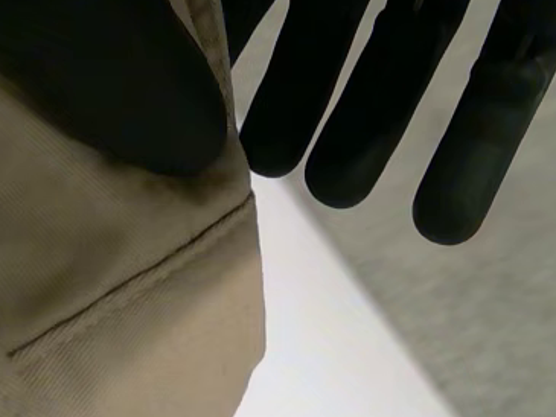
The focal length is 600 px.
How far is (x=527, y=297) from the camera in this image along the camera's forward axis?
1.885 feet

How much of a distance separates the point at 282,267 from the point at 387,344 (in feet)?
0.554

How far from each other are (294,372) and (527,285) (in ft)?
0.958

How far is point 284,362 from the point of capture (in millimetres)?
386

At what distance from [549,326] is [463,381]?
0.328 ft

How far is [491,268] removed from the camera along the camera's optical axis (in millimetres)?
578

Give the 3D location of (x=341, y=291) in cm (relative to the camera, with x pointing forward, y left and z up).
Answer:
(56.4, -6.0, -7.8)

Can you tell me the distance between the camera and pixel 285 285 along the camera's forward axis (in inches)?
18.21

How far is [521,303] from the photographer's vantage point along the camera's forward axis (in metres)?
0.577

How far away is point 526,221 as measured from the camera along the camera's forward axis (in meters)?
0.561

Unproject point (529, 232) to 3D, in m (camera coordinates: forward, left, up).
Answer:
(0.562, -0.233, -0.022)

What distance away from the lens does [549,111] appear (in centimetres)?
53.6

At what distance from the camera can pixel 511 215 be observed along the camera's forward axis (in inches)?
22.15

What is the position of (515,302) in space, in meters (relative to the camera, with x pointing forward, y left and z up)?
(0.578, -0.228, -0.090)

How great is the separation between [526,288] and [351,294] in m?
0.166

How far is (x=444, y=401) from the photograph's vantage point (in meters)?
0.616

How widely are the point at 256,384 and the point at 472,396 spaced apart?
0.350 m

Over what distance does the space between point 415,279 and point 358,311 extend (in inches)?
2.86
